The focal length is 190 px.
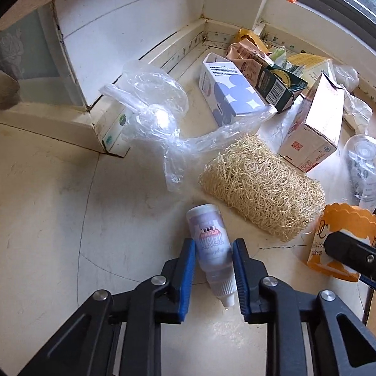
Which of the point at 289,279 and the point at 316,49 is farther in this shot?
the point at 316,49

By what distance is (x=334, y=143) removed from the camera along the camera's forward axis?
0.123 metres

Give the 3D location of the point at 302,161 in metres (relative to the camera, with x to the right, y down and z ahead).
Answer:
(0.107, -0.027, 0.159)

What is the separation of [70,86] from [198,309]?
0.190m

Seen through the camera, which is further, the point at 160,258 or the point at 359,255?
the point at 160,258

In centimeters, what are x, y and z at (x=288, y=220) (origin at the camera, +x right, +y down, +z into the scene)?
(6.4, 2.1, 11.2)

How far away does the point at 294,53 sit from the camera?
0.279 meters

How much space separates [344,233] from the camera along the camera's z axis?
99 mm

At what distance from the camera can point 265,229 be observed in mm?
127

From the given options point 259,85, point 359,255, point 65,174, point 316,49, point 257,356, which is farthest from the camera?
point 316,49

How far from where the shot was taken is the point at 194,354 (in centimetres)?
10.7

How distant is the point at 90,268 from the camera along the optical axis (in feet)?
0.423

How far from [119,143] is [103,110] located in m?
0.037

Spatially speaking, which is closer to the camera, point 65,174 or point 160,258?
point 160,258

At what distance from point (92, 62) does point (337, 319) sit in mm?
204

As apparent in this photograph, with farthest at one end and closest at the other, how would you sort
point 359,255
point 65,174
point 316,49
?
point 316,49 > point 65,174 > point 359,255

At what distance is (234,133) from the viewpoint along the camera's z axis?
0.134 m

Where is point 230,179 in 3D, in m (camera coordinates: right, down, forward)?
(0.027, -0.006, 0.121)

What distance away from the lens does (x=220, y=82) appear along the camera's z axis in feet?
0.528

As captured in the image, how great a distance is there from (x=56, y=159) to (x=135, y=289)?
0.527 feet

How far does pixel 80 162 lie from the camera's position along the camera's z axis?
16.2cm

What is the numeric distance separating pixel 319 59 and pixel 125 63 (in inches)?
11.67

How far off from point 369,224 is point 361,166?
4.73 inches
